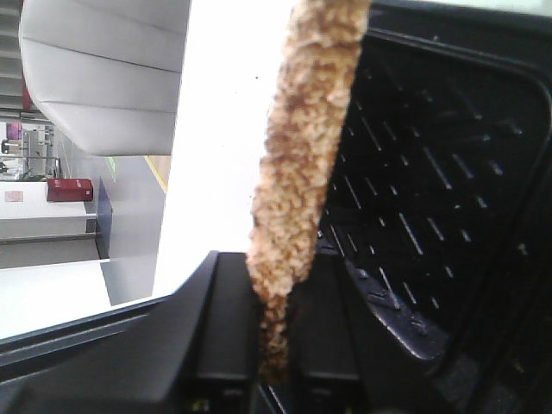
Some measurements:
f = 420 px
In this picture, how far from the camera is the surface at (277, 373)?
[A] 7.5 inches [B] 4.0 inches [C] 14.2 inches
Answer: B
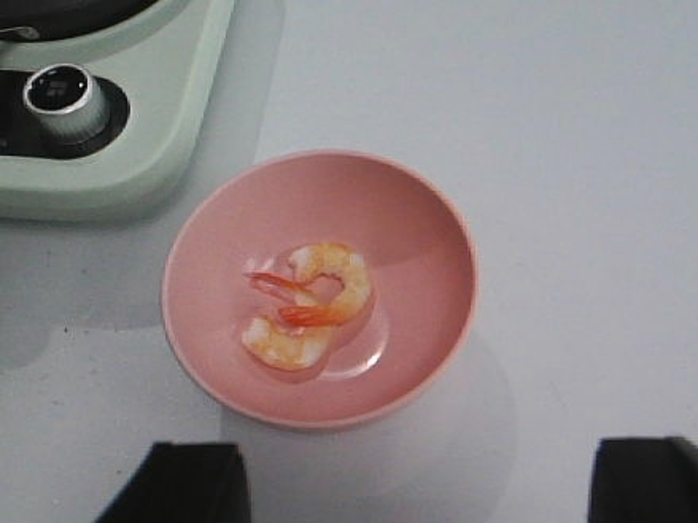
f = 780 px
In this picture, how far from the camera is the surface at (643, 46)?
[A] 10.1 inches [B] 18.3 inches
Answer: B
